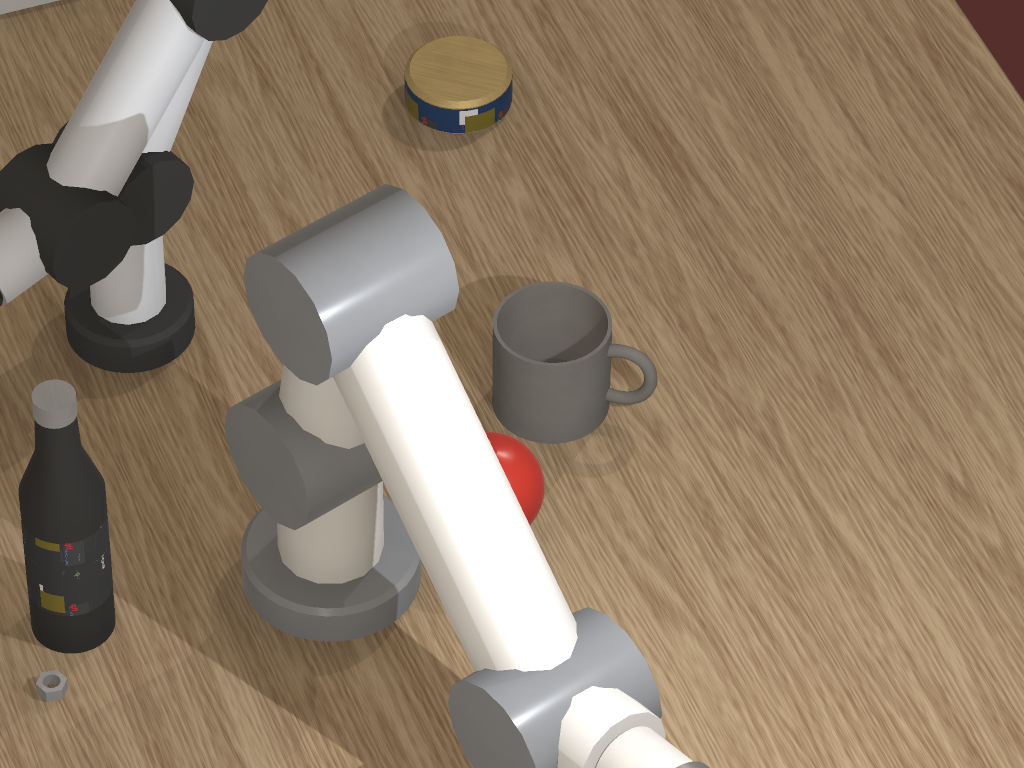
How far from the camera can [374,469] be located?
3.271 metres

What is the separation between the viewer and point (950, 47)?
3.809 m

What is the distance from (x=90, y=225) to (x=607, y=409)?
0.418m

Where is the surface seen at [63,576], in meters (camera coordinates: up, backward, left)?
(-0.134, -3.294, 0.311)

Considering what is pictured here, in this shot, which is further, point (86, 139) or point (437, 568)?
point (86, 139)

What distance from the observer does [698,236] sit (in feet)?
11.989

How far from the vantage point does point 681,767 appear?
309.5 cm

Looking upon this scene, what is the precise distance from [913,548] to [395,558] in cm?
37.7

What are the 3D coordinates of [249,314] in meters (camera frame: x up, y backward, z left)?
(0.053, -3.591, 0.199)

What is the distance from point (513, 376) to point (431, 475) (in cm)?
33.8

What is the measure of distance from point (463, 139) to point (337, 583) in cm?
50.8

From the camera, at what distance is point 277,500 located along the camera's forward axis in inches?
129.30

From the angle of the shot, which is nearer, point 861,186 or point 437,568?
point 437,568

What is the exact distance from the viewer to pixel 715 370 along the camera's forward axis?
3554 mm

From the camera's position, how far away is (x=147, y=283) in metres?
3.510

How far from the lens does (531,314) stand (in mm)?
3518
